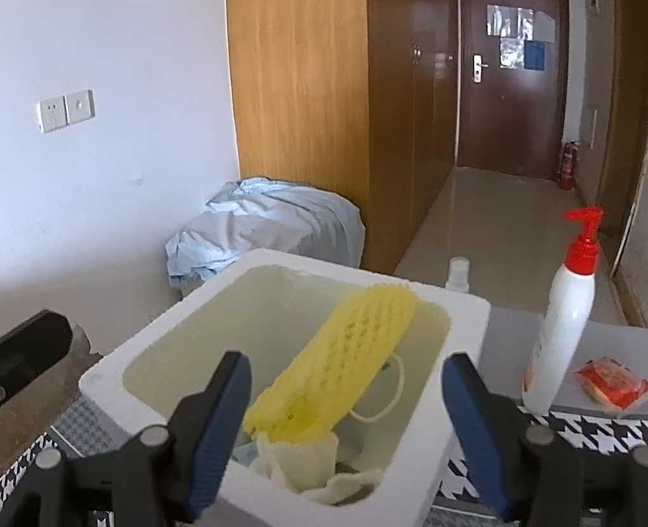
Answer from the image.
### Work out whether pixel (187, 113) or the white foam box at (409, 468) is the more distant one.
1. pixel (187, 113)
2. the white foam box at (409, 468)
1

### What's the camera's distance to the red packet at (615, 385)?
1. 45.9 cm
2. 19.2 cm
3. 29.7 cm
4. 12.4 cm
3

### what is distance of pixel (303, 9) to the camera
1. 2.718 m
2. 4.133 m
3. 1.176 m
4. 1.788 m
3

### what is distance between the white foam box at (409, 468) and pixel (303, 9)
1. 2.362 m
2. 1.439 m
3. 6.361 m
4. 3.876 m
2

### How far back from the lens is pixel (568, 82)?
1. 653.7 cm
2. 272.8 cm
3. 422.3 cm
2

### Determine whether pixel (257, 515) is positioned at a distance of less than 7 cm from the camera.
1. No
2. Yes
1

